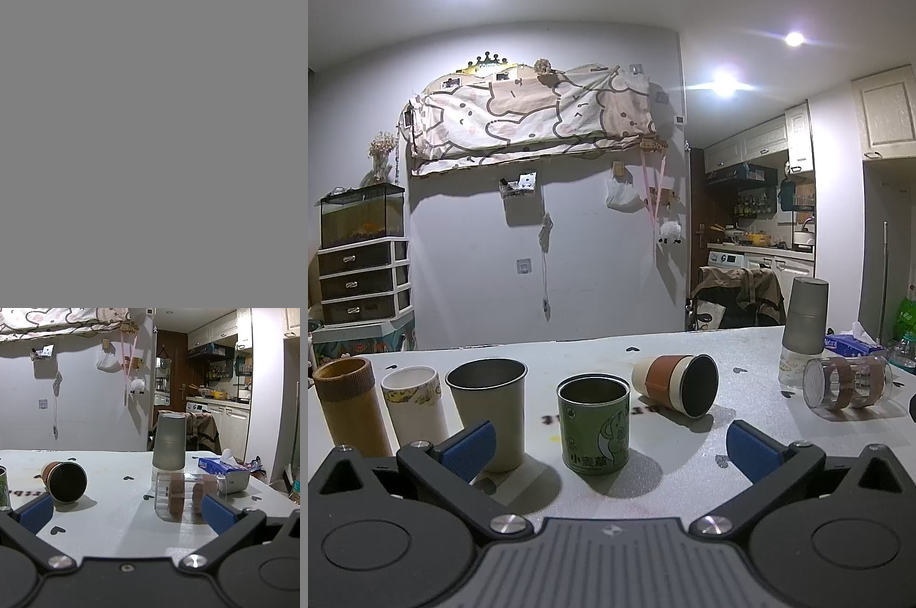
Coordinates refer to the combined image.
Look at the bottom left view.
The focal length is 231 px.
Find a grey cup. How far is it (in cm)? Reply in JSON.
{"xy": [169, 445], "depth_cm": 47.2}
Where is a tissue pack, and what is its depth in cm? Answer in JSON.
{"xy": [223, 465], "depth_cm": 49.7}
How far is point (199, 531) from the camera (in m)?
0.35
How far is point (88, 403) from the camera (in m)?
1.35
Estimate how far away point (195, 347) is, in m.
3.13
